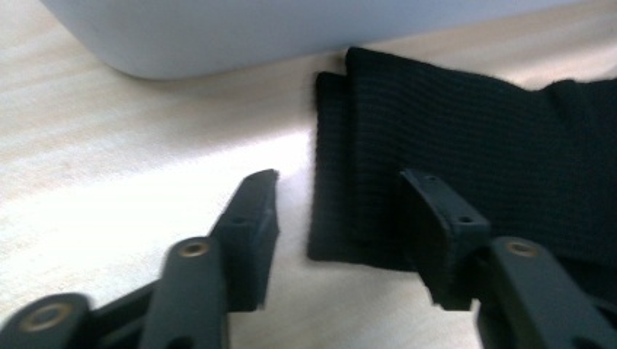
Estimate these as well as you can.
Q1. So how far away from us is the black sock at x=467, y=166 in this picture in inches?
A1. 4.5 inches

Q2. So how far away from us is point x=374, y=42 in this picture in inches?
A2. 5.4 inches

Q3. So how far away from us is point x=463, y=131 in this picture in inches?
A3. 5.0 inches

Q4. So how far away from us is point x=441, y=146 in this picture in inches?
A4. 4.6 inches

